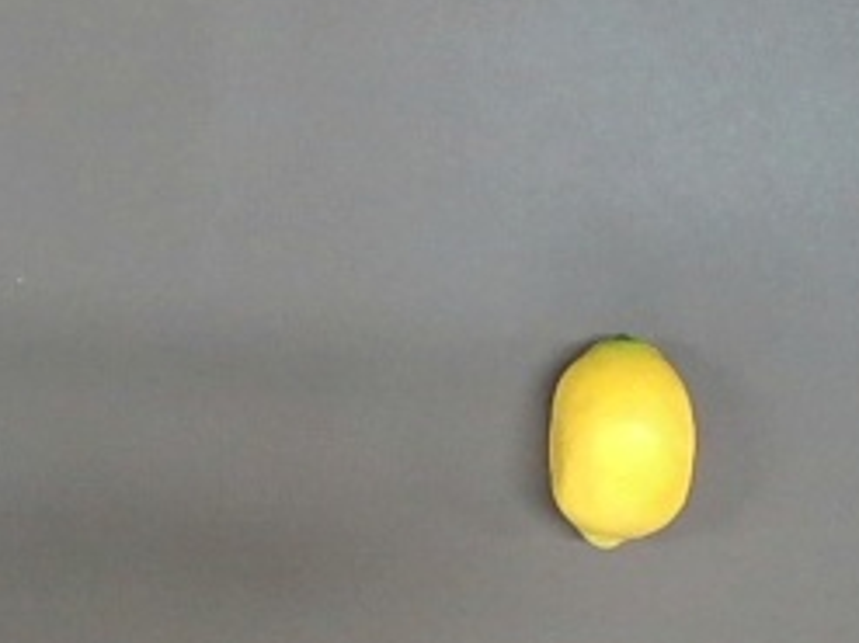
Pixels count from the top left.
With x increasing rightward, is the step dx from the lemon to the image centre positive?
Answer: no
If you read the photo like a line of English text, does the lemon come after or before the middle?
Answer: after
